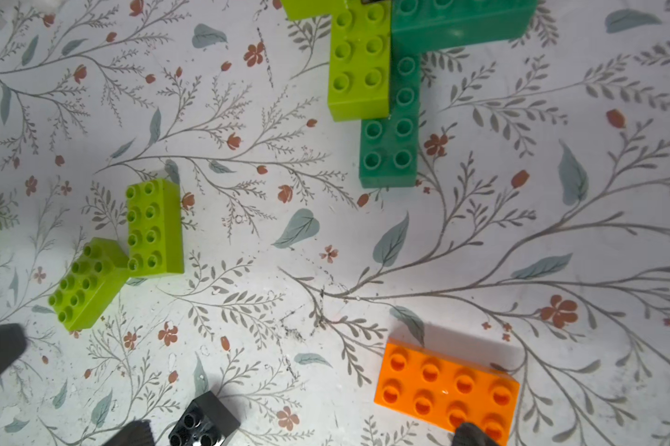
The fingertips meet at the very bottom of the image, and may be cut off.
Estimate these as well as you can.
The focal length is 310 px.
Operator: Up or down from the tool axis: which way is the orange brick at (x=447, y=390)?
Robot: down
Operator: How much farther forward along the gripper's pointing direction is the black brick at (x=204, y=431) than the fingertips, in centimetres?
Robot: ~7.2 cm
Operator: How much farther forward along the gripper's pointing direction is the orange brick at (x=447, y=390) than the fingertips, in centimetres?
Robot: ~5.4 cm
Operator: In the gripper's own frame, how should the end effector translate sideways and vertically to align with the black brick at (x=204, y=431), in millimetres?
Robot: 65 mm left and 92 mm down
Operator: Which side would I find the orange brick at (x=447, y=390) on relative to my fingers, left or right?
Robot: right
